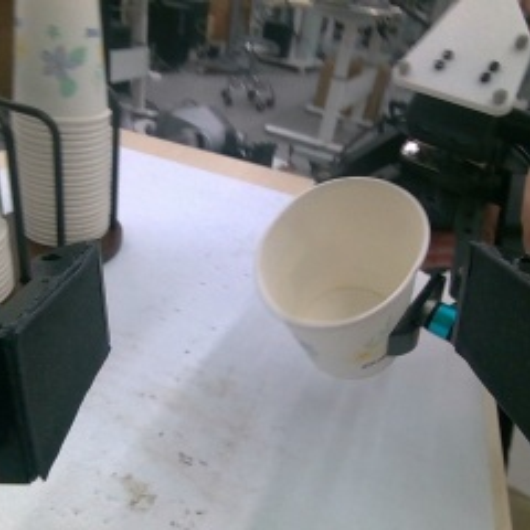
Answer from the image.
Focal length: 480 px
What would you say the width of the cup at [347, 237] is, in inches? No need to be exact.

3

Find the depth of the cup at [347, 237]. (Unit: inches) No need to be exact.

9

